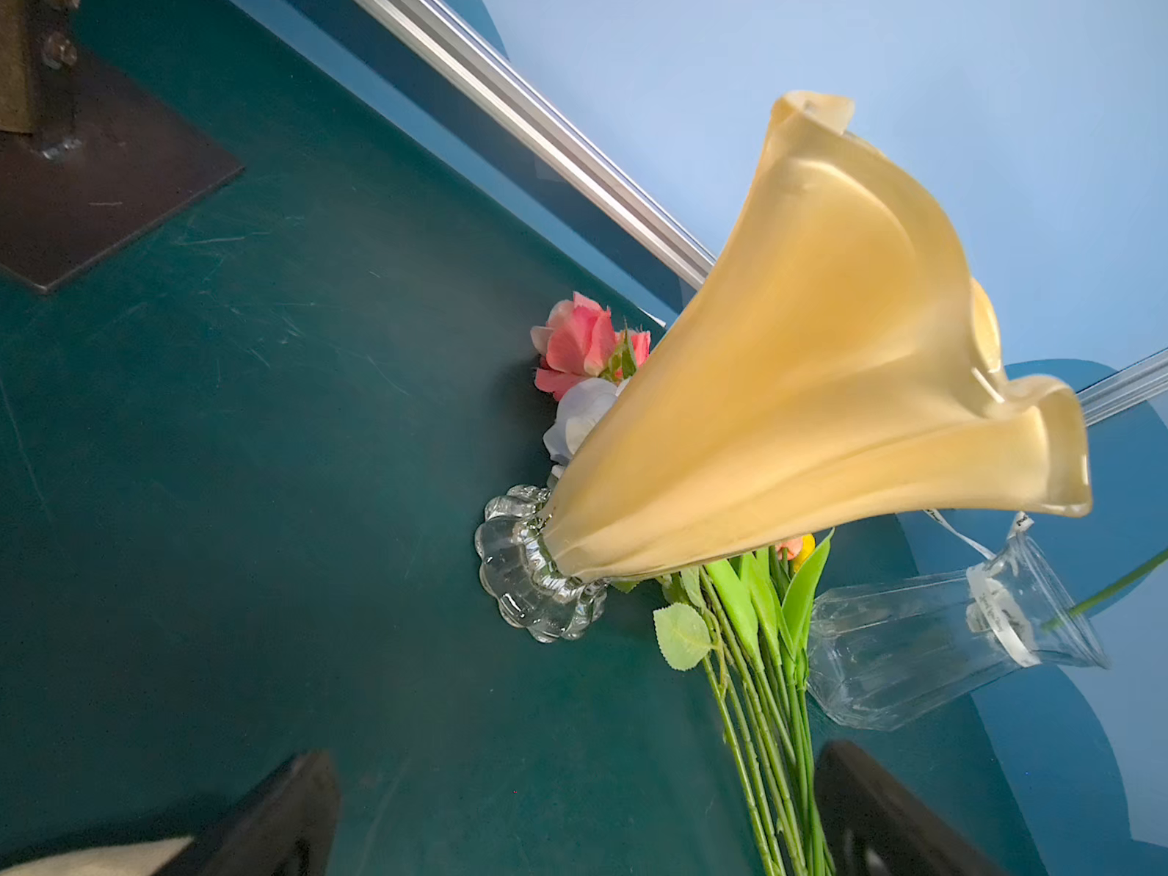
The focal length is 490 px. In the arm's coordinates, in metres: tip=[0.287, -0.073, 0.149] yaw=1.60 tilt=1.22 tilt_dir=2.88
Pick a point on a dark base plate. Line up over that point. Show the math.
Dark base plate: at (41, 214)
Where the gripper would land: (348, 805)
Error right in the picture ≈ -0.175 m
Error up in the picture ≈ 0.182 m
Picture right, in the arm's axes = (cos(yaw), sin(yaw)) = (cos(1.60), sin(1.60)) = (-0.029, 1.000)
Picture up, in the arm's axes = (-sin(yaw), cos(yaw)) = (-1.000, -0.029)
Move = error right * picture right + error up * picture up = -0.175 * (-0.029, 1.000) + 0.182 * (-1.000, -0.029) = (-0.177, -0.180) m
Goal = tip + move = (0.287, -0.073) + (-0.177, -0.180) = (0.110, -0.253) m
Length of the move = sqrt((-0.177)^2 + (-0.180)^2) = 0.252 m
Lined up before the move (within 0.02 m)? 0.252 >= 0.02, so no
